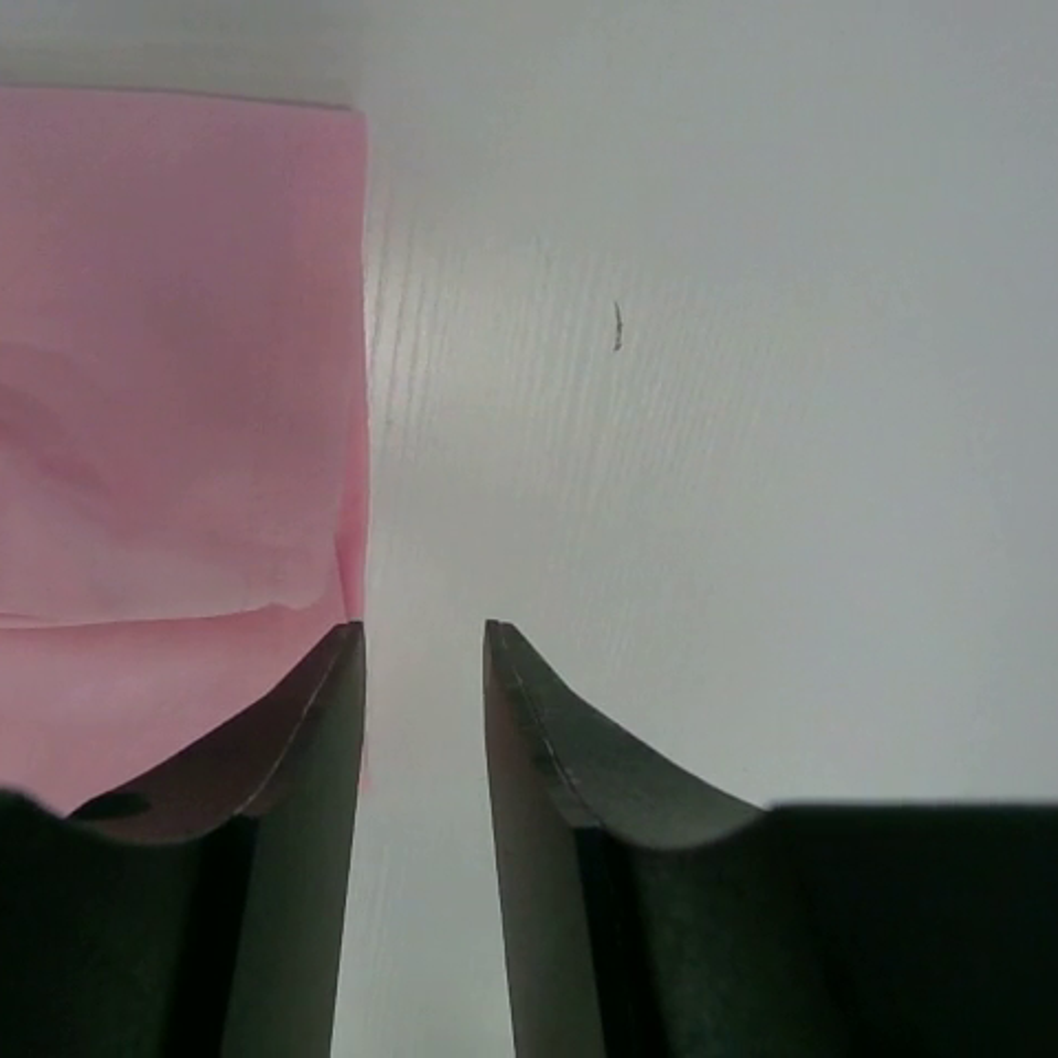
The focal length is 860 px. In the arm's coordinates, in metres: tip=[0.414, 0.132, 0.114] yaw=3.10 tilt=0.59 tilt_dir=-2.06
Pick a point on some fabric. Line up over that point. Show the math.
Fabric: pixel (45, 373)
Where the gripper would land: (330, 490)
Gap right in the picture ≈ -0.068 m
Gap up in the picture ≈ 0.035 m
Picture right, in the arm's axes = (cos(yaw), sin(yaw)) = (cos(3.10), sin(3.10)) = (-0.999, 0.042)
Picture up, in the arm's axes = (-sin(yaw), cos(yaw)) = (-0.042, -0.999)
Move = gap right × picture right + gap up × picture up = -0.068 × (-0.999, 0.042) + 0.035 × (-0.042, -0.999) = (0.066, -0.038) m
Goal = tip + move = (0.414, 0.132) + (0.066, -0.038) = (0.480, 0.094) m
Length of the move = √(0.066² + (-0.038)²) = 0.076 m
Already lined up (within 0.02 m)? 0.076 ≥ 0.02, so no
